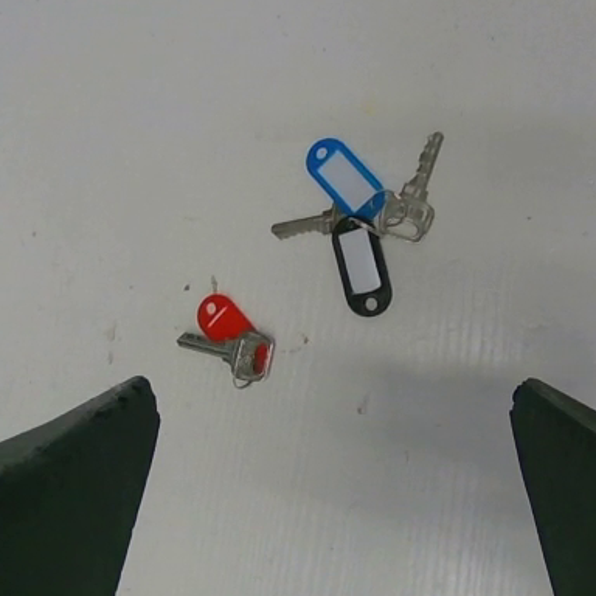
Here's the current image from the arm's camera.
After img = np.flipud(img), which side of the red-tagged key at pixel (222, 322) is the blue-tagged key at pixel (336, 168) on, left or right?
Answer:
right
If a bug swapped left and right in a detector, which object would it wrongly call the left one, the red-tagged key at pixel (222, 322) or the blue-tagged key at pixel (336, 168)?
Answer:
the blue-tagged key
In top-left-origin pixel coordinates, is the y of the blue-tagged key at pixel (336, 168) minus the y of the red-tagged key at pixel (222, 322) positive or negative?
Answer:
negative
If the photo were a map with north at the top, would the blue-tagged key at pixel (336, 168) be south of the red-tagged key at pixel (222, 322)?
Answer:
no
